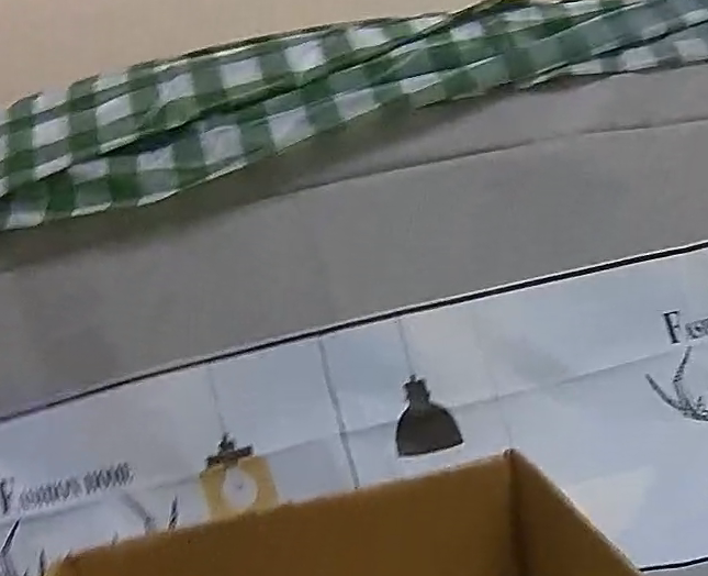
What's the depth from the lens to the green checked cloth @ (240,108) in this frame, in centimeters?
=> I'd estimate 72.8 cm.
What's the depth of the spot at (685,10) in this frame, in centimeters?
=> I'd estimate 77.0 cm.
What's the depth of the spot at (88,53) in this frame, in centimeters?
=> I'd estimate 86.0 cm.
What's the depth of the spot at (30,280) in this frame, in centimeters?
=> I'd estimate 70.0 cm.
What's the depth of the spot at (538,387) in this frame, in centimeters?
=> I'd estimate 69.8 cm.
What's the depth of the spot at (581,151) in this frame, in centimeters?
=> I'd estimate 74.2 cm.
